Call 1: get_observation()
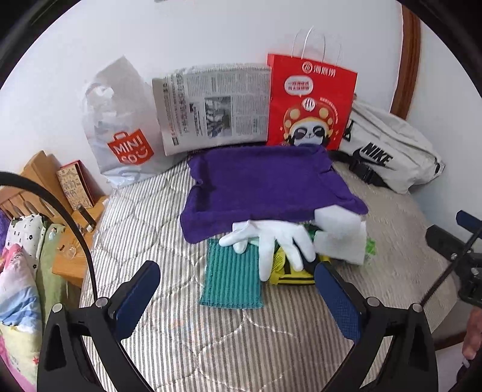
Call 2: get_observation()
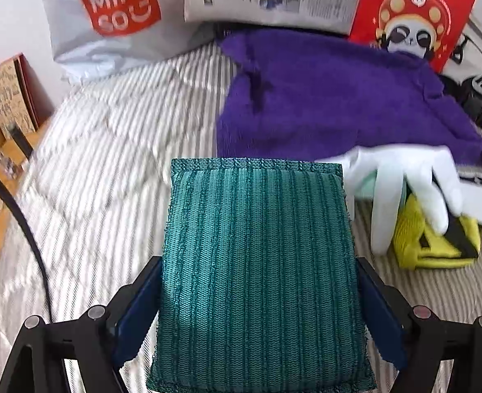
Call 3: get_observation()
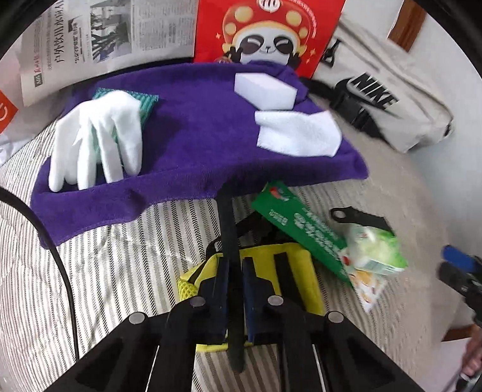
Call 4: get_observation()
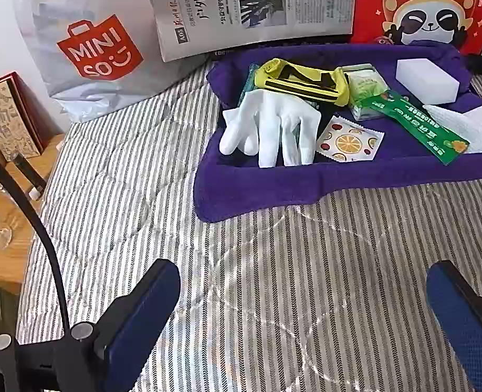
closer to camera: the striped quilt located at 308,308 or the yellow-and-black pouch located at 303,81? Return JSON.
{"answer": "striped quilt"}
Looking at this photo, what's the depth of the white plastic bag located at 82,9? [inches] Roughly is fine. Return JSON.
{"answer_in": 11}
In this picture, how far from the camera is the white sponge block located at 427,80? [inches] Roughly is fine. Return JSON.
{"answer_in": 13}
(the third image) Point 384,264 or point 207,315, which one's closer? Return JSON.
{"answer": "point 207,315"}
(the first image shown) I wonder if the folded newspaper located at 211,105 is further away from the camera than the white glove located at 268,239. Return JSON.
{"answer": true}
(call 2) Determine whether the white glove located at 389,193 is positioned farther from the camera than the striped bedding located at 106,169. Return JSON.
{"answer": false}
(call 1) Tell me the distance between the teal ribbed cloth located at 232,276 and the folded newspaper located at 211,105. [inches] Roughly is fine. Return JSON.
{"answer_in": 14}
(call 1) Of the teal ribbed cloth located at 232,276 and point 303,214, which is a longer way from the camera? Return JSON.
{"answer": "point 303,214"}
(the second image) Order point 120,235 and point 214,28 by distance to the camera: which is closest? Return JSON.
{"answer": "point 120,235"}
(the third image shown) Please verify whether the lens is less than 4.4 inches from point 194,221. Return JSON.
{"answer": false}
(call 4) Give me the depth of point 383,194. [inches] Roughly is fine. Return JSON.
{"answer_in": 12}
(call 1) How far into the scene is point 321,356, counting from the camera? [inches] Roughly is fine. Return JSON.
{"answer_in": 7}
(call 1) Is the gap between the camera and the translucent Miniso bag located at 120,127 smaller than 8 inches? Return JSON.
{"answer": false}
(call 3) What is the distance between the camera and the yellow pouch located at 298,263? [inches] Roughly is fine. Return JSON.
{"answer_in": 5}
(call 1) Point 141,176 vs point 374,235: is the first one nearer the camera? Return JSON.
{"answer": false}
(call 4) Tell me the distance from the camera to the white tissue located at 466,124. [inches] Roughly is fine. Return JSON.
{"answer_in": 11}
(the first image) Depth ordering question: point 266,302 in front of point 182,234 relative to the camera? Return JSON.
{"answer": true}
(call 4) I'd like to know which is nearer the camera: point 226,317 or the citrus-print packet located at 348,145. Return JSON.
{"answer": "point 226,317"}
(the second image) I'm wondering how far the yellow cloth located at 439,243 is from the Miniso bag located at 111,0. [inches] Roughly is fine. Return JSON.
{"answer_in": 16}
